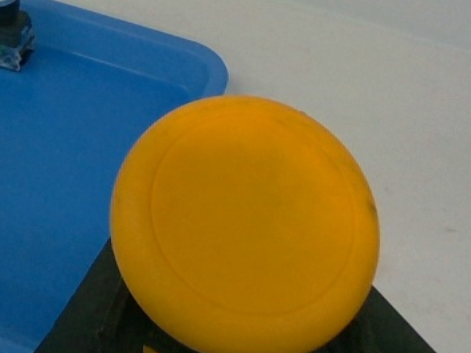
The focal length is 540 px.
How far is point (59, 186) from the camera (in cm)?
34.8
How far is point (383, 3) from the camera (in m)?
0.510
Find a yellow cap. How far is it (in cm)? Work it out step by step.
Pixel: (245, 219)
Opposite edges: (111, 229), (378, 229)
Size in the image = 378 − 111 = 267 px
Actual size ≈ 3.6 cm
Depth = focal length × actual size / size in the image = 540 × 3.6 / 267 = 7.3 cm
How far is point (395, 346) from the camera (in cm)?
6.7
